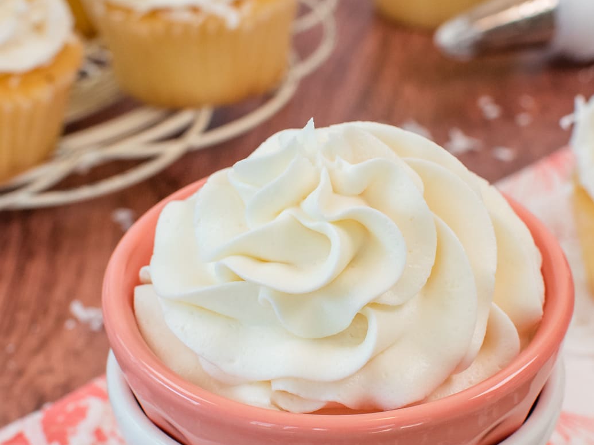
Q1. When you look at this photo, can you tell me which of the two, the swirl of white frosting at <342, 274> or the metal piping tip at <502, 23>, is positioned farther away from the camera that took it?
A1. The metal piping tip.

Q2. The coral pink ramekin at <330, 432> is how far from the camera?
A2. 33.2 centimetres.

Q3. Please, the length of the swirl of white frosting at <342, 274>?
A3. 8.0 centimetres.

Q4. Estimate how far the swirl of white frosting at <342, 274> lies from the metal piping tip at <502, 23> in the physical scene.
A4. 31.6 centimetres.

